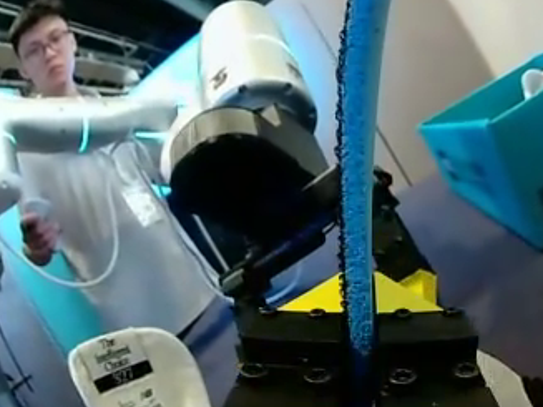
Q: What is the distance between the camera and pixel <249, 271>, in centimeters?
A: Around 23.3cm
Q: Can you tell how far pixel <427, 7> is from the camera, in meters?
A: Around 1.321m
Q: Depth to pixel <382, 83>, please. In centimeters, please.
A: Around 165.7cm
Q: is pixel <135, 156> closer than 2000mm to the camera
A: Yes
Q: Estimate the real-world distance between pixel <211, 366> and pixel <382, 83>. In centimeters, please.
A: Around 158.5cm
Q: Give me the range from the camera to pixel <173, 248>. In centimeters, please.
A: Around 93.9cm
